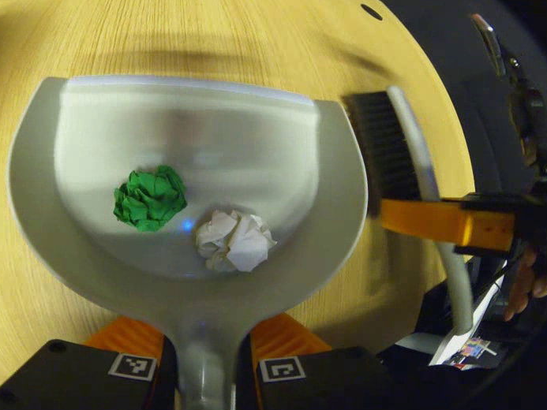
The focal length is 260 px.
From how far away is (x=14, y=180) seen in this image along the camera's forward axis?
0.243 ft

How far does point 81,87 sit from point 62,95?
0.052ft

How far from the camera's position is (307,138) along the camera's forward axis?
18.8 centimetres

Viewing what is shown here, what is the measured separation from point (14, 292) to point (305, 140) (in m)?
0.284

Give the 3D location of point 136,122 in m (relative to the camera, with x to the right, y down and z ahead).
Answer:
(-0.088, -0.063, 0.139)

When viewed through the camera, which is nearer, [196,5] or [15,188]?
[15,188]

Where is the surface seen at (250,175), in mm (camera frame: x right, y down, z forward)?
(-16, -23, 173)

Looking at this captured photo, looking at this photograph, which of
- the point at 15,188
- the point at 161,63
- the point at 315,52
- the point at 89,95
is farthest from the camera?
the point at 315,52

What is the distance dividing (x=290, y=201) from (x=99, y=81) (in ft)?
0.548

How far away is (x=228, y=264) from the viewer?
153 millimetres

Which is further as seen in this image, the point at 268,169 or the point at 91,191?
the point at 268,169

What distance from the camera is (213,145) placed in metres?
0.163

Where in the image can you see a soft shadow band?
[174,54]

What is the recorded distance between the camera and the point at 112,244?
131 mm

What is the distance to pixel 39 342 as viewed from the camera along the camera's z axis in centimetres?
11.2

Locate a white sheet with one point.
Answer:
[458,342]

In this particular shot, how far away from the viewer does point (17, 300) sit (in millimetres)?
109

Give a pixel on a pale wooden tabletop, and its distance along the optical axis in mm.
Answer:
(189, 7), 187 mm

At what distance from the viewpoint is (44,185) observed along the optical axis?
0.333ft

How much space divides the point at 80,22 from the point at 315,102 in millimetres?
267
